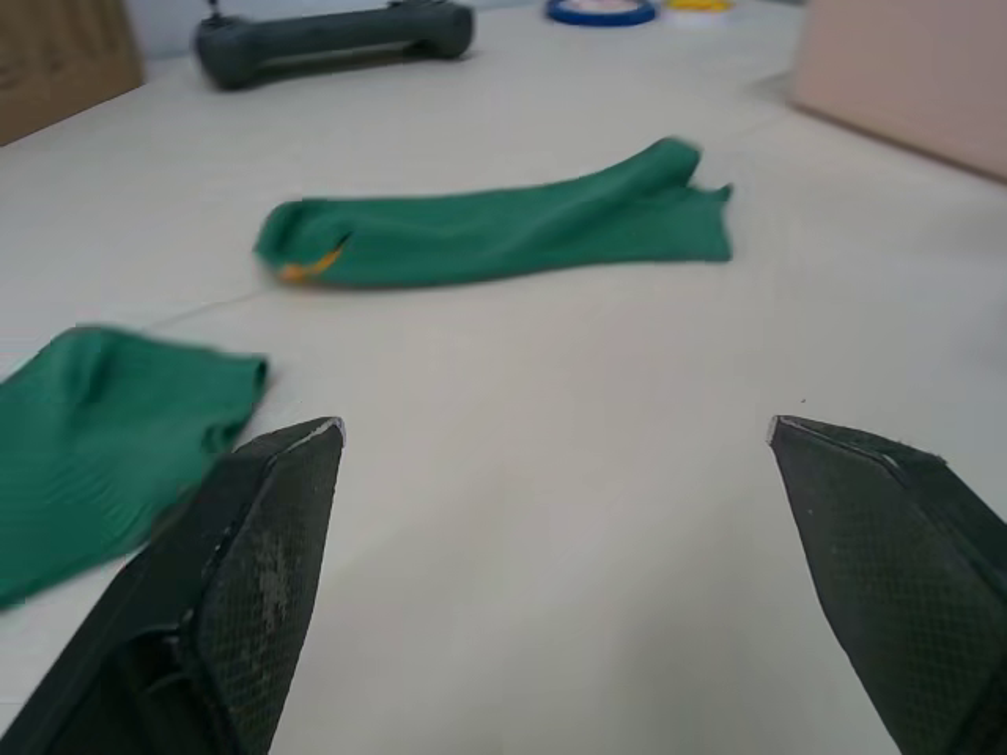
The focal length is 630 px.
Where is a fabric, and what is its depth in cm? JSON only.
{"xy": [634, 211], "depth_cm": 28.6}
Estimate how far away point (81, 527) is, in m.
0.168
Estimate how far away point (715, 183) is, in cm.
33.6
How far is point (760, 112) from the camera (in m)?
0.414
